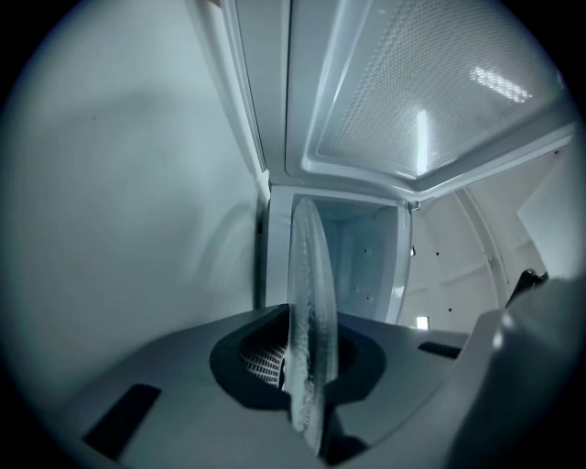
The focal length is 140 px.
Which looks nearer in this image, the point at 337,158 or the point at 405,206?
the point at 337,158

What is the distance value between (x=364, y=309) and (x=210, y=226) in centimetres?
34.2

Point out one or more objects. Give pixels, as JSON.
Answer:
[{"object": "clear glass turntable plate", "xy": [307, 294]}]

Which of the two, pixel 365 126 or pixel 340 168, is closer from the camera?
pixel 365 126

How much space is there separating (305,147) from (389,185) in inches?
4.43

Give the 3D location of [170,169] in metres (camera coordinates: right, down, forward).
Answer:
(-0.046, -0.025, 0.039)

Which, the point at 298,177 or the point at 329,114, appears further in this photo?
the point at 298,177

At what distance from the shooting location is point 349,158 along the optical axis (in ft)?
0.384

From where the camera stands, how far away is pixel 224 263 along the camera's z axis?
11.2 centimetres

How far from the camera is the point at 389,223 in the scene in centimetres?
20.5

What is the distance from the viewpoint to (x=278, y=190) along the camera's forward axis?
17.1cm

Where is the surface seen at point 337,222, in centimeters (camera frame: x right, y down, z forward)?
(14.0, -4.2, 41.7)

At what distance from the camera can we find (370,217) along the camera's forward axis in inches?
10.42

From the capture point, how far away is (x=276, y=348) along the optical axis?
3.38 inches

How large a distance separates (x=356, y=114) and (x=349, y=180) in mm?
79

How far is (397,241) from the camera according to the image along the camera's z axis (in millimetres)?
185

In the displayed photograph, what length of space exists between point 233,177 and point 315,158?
0.078 meters

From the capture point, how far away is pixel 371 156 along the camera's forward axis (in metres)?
0.109
